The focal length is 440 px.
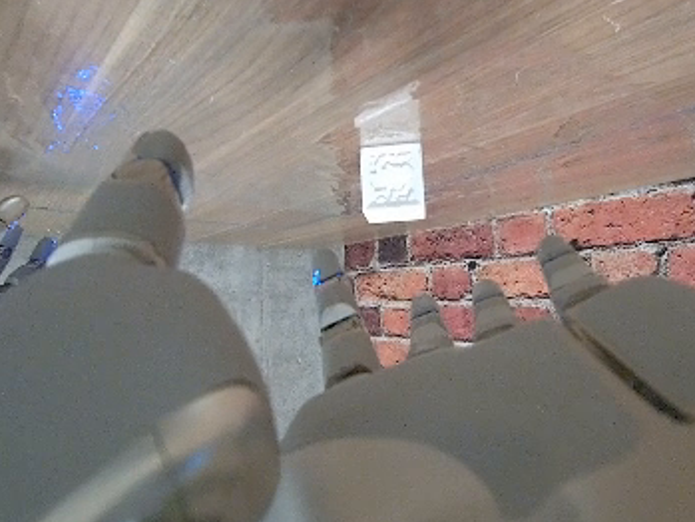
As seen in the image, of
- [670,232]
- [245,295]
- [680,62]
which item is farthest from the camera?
[245,295]

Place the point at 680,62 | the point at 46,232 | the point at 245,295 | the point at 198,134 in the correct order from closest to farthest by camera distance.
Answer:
the point at 680,62
the point at 198,134
the point at 46,232
the point at 245,295

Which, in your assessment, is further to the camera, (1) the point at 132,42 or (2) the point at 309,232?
(2) the point at 309,232

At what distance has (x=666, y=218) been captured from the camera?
557 mm

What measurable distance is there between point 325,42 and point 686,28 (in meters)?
0.189

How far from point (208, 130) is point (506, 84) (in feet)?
0.694

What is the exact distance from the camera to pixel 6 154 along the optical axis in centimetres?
36.1

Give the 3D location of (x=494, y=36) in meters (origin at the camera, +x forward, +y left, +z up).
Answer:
(0.223, -0.077, 0.107)

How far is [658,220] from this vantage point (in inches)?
22.25

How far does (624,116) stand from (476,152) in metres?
0.119

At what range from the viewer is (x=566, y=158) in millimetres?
432

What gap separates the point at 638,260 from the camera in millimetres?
582

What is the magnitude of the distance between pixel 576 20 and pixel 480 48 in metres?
0.047

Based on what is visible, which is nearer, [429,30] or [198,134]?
[429,30]

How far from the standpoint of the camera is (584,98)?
11.78 inches

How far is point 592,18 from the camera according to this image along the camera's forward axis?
0.690 feet

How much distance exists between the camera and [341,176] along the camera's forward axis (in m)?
0.467

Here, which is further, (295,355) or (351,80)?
(295,355)

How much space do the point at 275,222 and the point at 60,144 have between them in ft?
1.235

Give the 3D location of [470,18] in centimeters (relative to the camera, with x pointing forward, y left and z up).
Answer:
(20.8, -6.0, 10.7)

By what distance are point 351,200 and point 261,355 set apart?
522 millimetres

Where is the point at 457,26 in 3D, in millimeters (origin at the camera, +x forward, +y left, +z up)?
(214, -54, 107)

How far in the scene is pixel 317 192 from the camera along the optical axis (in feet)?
1.719
